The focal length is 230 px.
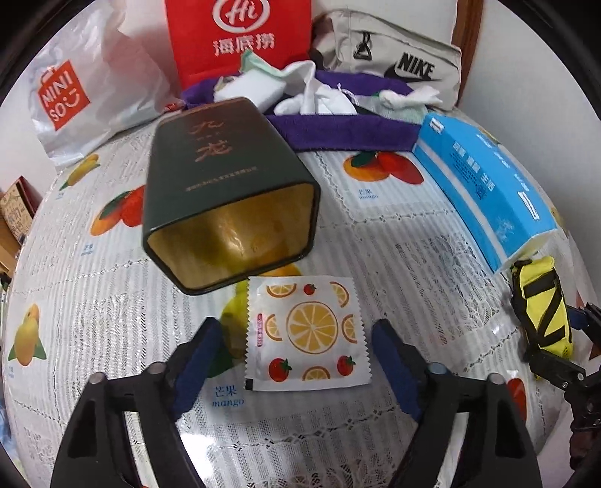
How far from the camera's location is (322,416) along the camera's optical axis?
0.310 ft

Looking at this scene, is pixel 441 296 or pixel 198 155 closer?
pixel 198 155

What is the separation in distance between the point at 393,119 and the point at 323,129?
75mm

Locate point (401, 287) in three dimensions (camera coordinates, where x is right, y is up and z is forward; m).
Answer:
(0.065, -0.017, 0.133)

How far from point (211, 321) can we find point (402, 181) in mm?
190

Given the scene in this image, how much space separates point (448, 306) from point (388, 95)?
0.268 meters

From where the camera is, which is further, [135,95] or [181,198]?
[135,95]

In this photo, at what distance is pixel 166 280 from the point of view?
0.130m

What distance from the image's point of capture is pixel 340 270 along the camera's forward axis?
5.44 inches

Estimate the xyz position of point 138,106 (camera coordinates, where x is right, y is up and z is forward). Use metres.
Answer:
(-0.233, 0.227, 0.220)

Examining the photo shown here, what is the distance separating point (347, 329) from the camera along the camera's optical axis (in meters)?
0.118

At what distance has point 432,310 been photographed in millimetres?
124

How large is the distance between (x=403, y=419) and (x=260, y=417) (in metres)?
0.075

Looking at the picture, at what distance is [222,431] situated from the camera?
8.8cm

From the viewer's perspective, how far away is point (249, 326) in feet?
0.387

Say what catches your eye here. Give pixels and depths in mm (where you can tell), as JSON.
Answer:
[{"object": "white Miniso shopping bag", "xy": [74, 98]}, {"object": "wipe packet", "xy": [306, 334], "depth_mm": 115}, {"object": "lace-and-fruit-print plastic cloth", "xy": [376, 233]}]

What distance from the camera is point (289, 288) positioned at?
13.0 centimetres

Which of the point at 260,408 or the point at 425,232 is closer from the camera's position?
the point at 260,408
